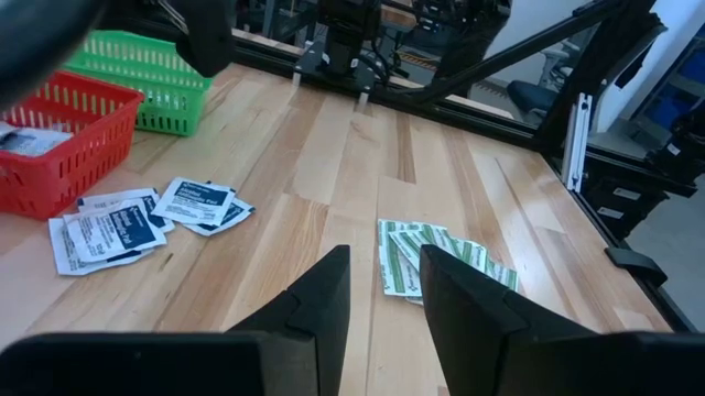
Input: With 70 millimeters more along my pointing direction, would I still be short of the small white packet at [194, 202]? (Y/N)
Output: Y
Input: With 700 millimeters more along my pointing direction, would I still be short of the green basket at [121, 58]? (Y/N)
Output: N
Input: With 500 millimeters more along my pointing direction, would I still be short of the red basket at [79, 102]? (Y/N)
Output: N
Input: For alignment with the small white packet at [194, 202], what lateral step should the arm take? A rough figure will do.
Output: About 13 centimeters to the left, I think.
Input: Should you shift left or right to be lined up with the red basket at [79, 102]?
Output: Left for the red basket at [79, 102].
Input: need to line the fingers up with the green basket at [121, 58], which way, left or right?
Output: The green basket at [121, 58]? left.
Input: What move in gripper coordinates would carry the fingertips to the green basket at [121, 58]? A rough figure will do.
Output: Move the gripper 26 centimeters to the left, 7 centimeters up and 31 centimeters forward.
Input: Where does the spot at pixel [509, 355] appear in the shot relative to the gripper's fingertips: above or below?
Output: In the shot, the spot at pixel [509, 355] is below the gripper's fingertips.
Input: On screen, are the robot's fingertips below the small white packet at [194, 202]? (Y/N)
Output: Y.
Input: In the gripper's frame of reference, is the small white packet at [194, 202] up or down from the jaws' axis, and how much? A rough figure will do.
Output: The gripper should go 4 centimeters down.
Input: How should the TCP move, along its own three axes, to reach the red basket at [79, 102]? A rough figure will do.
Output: In the end effector's own frame, reaching the red basket at [79, 102] takes a move of 23 centimeters to the left, 3 centimeters up and 20 centimeters forward.
